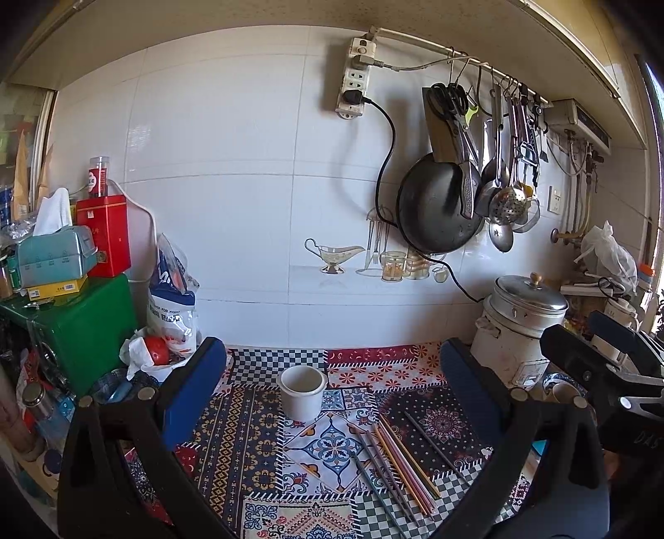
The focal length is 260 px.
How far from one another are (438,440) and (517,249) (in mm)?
589

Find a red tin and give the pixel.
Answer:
(106, 236)

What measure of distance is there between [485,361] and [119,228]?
96.4 cm

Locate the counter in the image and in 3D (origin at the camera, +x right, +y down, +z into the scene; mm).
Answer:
(265, 447), at (-125, 336, 375)

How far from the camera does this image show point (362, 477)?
1.078 ft

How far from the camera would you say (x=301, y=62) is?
42.6 cm

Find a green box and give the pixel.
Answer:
[82, 328]

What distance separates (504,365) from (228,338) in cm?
69.9

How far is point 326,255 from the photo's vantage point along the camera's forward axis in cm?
57.1

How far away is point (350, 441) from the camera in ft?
1.348

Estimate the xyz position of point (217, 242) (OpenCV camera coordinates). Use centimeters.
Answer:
(-25.8, -5.5, 53.1)

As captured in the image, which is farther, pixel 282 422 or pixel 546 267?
pixel 546 267

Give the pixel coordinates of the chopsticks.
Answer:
[398, 462]

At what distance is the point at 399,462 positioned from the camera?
0.356 meters

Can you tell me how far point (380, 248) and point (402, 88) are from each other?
1.285ft

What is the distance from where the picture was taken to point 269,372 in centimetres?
59.0

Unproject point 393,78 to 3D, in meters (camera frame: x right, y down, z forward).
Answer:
(0.140, -0.434, 0.457)

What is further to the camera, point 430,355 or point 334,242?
point 430,355

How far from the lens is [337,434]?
426 mm

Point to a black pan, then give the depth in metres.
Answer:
[435,207], 0.489 metres

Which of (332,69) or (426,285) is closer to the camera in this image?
(332,69)

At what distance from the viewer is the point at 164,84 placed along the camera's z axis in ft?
1.278

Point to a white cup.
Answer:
[303, 389]
